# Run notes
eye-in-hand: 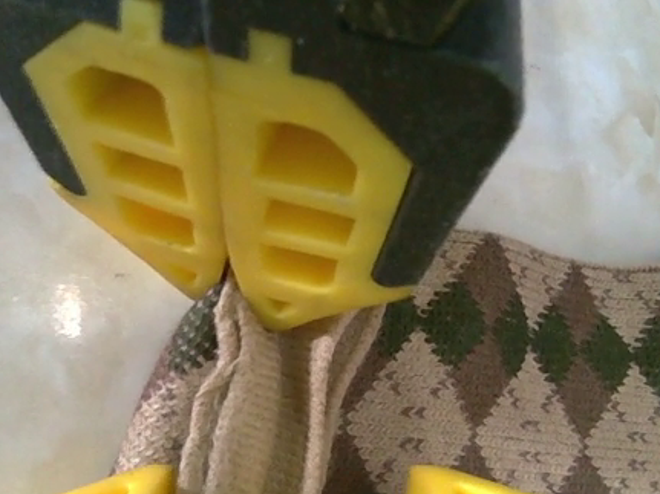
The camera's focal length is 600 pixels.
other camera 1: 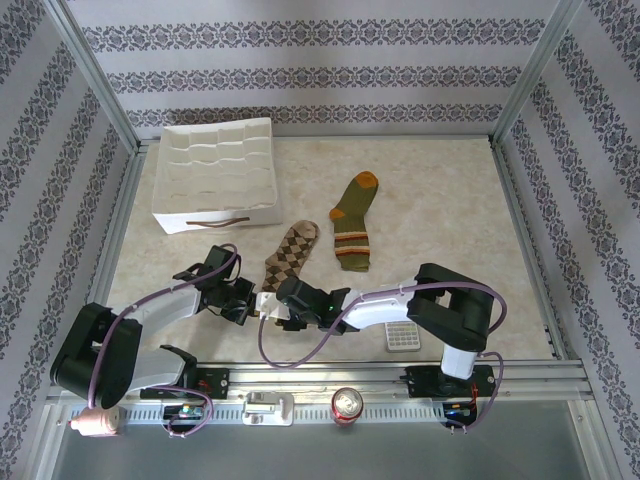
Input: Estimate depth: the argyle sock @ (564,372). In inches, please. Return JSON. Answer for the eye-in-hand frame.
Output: {"estimate_in": 5.1}
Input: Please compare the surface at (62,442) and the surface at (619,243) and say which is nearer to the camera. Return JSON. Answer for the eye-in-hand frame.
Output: {"estimate": "surface at (62,442)"}
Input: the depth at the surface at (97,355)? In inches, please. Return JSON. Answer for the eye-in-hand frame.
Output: {"estimate_in": 4.0}
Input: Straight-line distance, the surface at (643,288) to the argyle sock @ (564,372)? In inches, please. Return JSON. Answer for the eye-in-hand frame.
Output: {"estimate_in": 1.2}
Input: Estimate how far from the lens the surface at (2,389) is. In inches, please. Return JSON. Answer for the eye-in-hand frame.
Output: {"estimate_in": 3.7}
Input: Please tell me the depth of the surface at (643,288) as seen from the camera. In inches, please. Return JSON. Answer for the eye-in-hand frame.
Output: {"estimate_in": 5.6}
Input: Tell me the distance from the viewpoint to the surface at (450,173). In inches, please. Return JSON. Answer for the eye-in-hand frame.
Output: {"estimate_in": 2.1}
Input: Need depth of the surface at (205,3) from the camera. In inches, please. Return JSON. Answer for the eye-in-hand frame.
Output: {"estimate_in": 1.7}
